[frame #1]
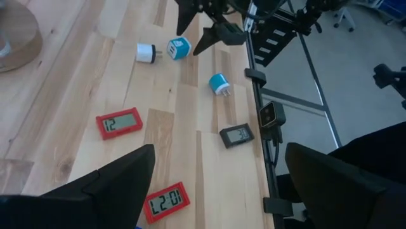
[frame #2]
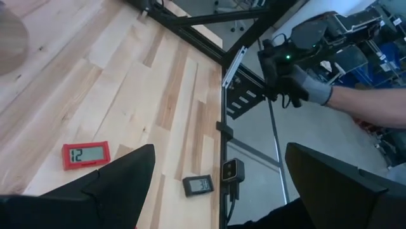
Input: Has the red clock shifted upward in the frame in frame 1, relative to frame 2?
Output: No
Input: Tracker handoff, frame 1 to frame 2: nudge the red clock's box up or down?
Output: Up
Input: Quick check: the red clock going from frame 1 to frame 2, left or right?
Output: Left
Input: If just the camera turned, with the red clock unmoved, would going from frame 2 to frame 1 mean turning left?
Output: Yes
